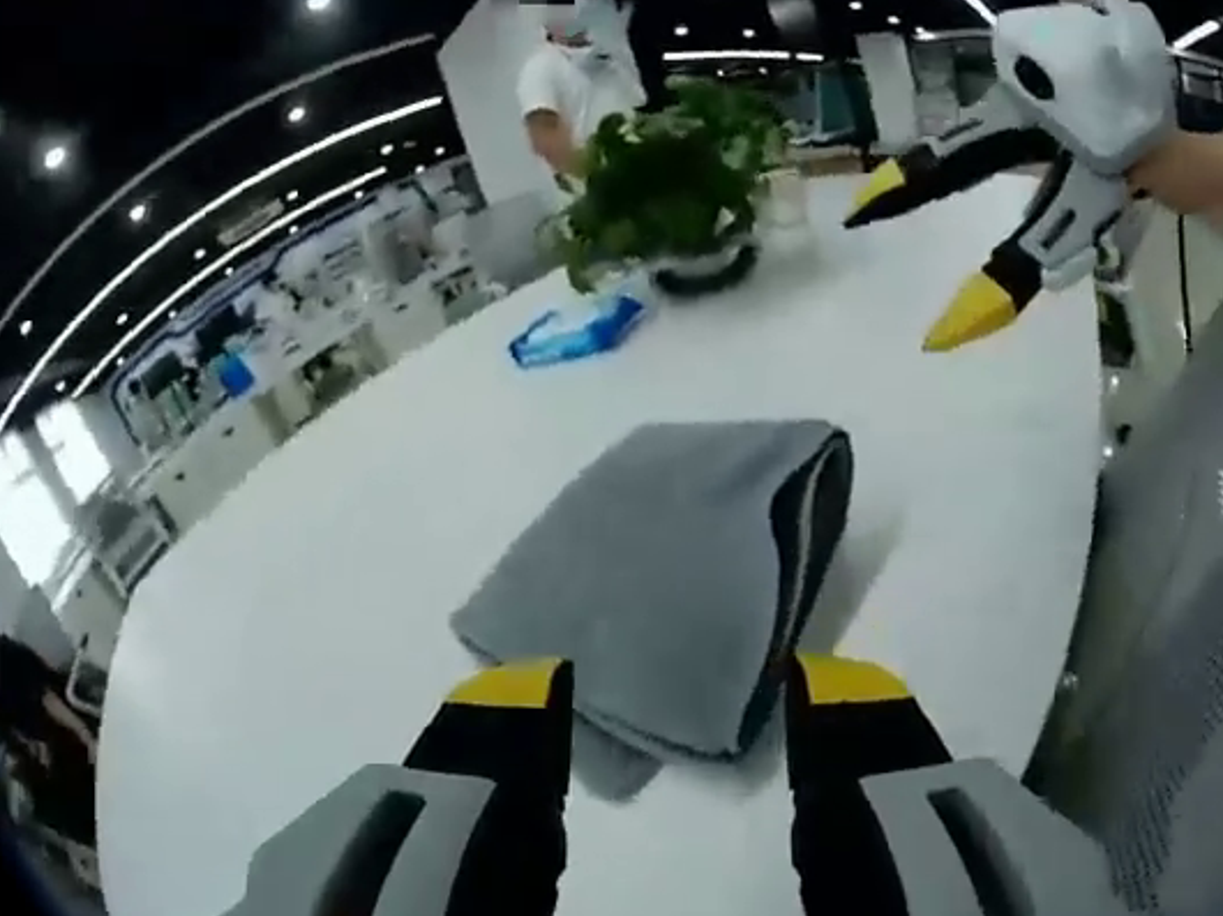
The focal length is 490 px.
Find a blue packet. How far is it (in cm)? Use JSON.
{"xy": [564, 335], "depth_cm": 61.9}
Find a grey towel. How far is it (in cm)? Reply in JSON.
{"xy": [672, 571], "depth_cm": 23.6}
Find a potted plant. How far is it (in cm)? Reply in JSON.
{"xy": [672, 181], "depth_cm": 56.0}
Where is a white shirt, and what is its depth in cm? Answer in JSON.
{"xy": [559, 86], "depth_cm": 129.6}
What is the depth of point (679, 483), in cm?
27.2
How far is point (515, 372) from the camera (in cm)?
65.0
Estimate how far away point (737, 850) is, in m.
0.149
